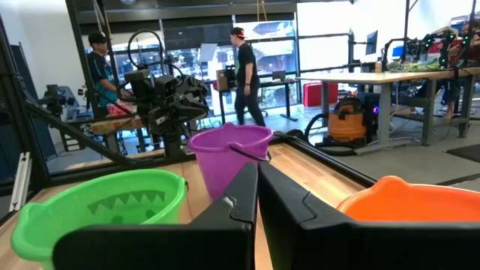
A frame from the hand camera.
I'm aiming for the orange basket near (397, 201): left or right from here?
right
can u tell if the green basket near (133, 197) is left or right of gripper
left
Give the depth of the orange basket near (397, 201) relative to the camera. Use inches. No need to be exact.
9 in
If I want the jaws centered on the green basket near (133, 197) vertically in the wrist view, how far up or down do I go, in inches? No need to be exact.
6 in down
How far ahead, along the approach direction, is the green basket near (133, 197) from the gripper fingers, in inches? No need to be exact.
8 in
According to the camera on the gripper, do we move up or down to point at the orange basket near (397, 201)?
down
